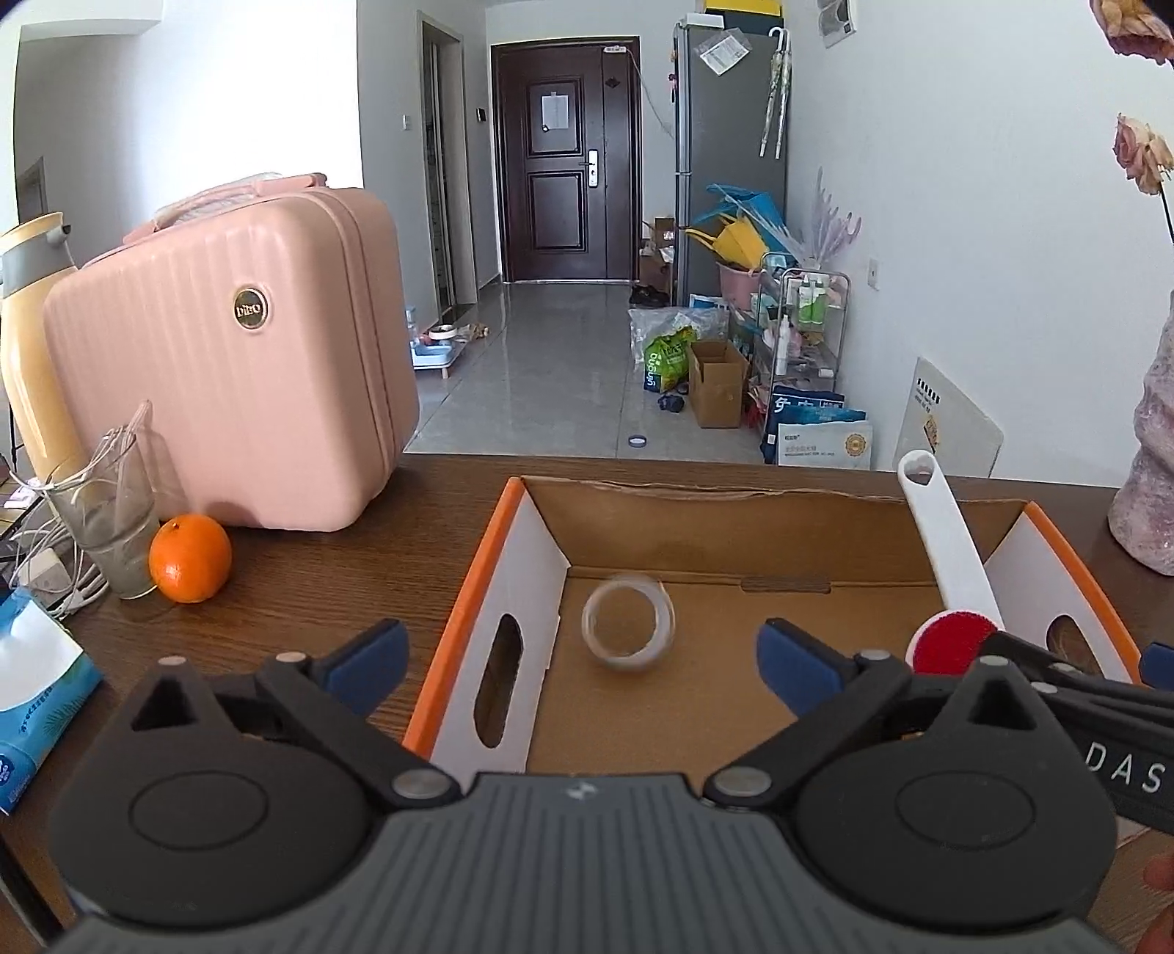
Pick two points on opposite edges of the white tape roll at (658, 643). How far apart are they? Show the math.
Physical span: about 5.0 cm
Opposite edges: (582, 622), (674, 622)
Span in pixels = 674 - 582 = 92 px
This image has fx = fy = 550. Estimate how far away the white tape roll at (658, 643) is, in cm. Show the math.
Distance = focal length * physical span / span in pixels = 550 * 5.0 / 92 = 29.9 cm
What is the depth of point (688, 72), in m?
2.088
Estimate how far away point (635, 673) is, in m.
0.275
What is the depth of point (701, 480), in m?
0.424
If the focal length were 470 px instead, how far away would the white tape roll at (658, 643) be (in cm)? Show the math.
Distance = focal length * physical span / span in pixels = 470 * 5.0 / 92 = 25.5 cm
